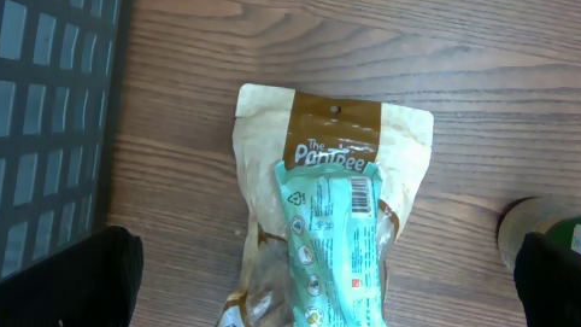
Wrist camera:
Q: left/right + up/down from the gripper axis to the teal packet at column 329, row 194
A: Right: 4 mm / down: 95 mm
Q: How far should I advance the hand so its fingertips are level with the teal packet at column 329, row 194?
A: 143 mm
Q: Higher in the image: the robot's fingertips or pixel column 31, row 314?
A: The robot's fingertips
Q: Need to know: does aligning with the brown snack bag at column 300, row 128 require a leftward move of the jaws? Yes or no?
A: Yes
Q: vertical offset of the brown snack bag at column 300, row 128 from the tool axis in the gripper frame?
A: Down: 68 mm
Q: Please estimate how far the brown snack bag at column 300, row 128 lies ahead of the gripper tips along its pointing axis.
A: 186 mm
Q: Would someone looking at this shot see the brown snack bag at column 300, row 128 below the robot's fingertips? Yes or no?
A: No
